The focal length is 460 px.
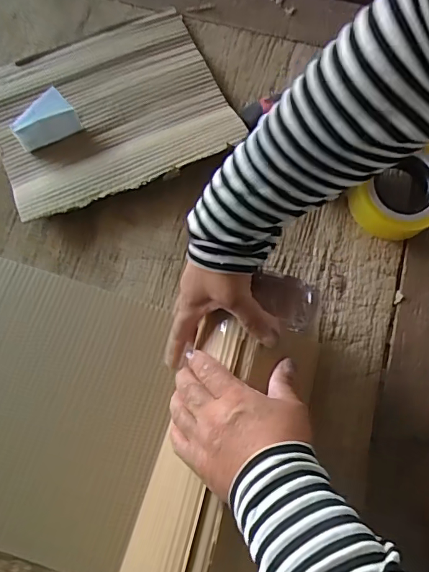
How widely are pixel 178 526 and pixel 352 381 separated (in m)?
0.247

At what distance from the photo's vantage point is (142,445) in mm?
554

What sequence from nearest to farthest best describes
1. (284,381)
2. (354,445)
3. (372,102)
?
1. (372,102)
2. (284,381)
3. (354,445)

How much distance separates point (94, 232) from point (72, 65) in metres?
0.245

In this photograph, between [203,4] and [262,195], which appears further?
[203,4]

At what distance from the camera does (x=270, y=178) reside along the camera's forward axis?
33.5 cm

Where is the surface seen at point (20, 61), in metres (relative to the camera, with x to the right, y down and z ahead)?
(-0.261, -0.303, 0.627)

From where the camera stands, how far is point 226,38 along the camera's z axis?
2.144 feet

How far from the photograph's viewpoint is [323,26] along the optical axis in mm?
640

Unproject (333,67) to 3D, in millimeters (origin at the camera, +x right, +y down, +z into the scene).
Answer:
(76, -140, 298)

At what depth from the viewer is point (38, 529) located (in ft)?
1.576

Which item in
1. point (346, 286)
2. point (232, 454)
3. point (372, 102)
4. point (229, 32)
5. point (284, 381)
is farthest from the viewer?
point (229, 32)

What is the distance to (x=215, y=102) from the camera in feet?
1.997

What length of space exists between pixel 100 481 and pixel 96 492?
12mm

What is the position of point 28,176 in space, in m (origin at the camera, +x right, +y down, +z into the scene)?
(-0.232, -0.137, 0.576)

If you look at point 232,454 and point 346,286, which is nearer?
point 232,454

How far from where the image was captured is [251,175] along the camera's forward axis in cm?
34.2

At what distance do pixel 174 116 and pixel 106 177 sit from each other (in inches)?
4.93

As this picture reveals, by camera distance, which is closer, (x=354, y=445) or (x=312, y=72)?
(x=312, y=72)

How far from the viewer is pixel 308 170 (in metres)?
0.324

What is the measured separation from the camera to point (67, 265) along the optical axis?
0.550m

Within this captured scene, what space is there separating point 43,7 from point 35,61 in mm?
104

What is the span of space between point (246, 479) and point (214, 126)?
1.409 ft
